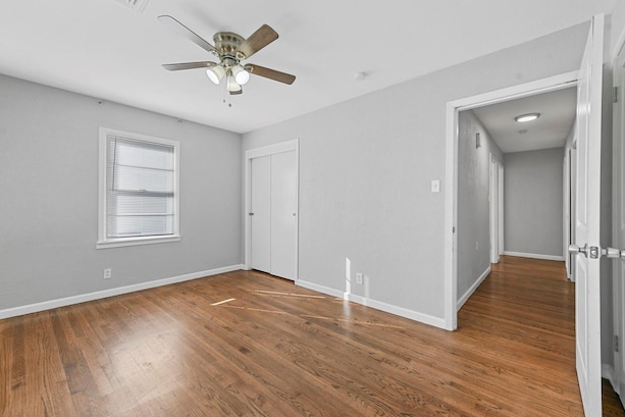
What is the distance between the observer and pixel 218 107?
3.65m

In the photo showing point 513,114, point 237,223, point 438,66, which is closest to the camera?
point 438,66

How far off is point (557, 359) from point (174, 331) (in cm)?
310

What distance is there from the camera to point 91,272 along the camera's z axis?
3.29 metres

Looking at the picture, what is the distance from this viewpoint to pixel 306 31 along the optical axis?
81.7 inches

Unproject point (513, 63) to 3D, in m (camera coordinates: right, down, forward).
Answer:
(1.62, -1.17, 2.26)

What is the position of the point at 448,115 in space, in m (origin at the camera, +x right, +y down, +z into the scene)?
(1.26, -0.86, 2.58)

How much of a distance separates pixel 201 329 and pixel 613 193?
10.7ft

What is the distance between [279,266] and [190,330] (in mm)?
2013

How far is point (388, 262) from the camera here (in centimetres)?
302

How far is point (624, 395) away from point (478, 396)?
2.52 feet

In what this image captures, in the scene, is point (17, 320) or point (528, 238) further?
point (528, 238)

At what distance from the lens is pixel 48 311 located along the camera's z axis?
9.62 ft

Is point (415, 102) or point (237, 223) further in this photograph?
point (237, 223)

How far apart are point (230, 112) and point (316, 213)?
6.09 ft

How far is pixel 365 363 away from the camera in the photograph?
2008 mm

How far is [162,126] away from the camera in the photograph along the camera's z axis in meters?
3.95

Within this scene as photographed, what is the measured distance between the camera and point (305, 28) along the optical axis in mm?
2040

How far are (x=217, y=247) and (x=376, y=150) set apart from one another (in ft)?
10.0

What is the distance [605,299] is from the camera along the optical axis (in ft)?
6.08

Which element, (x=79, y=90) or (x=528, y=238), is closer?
(x=79, y=90)

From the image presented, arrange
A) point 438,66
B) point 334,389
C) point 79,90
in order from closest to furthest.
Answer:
point 334,389 → point 438,66 → point 79,90

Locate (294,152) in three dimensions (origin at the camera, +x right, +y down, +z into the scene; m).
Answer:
(-0.28, -0.85, 4.18)
